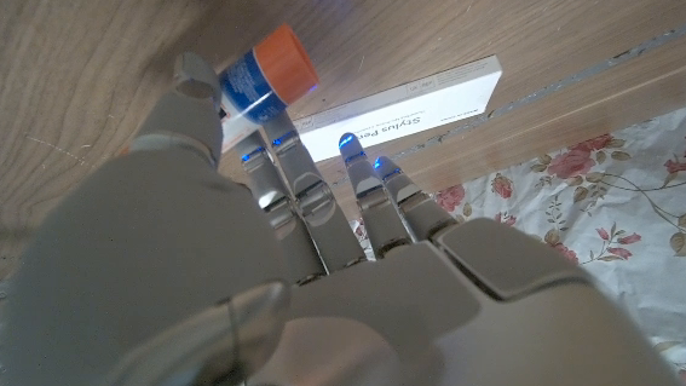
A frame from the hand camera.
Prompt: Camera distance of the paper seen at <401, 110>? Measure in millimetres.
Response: Roughly 235 millimeters from the viewpoint.

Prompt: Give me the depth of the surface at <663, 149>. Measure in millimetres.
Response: I'd say 395 millimeters.

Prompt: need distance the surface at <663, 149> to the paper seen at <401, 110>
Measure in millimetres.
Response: Straight line: 449 millimeters.

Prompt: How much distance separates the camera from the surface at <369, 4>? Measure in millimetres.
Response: I'd estimate 156 millimeters.

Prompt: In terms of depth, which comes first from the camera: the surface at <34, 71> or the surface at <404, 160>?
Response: Pretty sure it's the surface at <34, 71>.

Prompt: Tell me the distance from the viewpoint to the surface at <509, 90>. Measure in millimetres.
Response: Depth: 266 millimeters.

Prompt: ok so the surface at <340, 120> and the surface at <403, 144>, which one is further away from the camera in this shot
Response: Probably the surface at <403, 144>.

